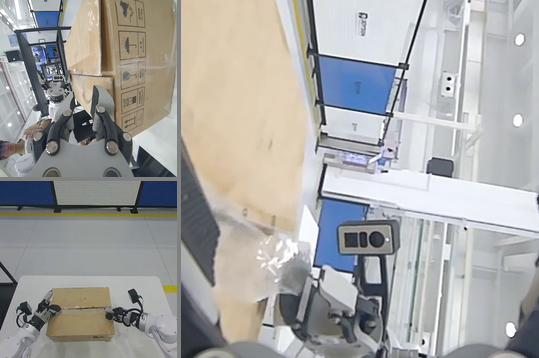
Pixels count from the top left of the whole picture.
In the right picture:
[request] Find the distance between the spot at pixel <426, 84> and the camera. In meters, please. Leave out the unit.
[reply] 6.43
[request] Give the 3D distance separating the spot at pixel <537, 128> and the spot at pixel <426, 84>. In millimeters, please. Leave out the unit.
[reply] 1840
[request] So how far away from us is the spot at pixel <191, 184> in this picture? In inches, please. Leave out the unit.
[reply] 4
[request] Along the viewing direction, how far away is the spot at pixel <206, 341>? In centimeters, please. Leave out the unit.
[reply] 8
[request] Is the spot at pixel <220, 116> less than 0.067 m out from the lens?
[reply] no
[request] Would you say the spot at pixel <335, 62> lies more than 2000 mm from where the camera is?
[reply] yes
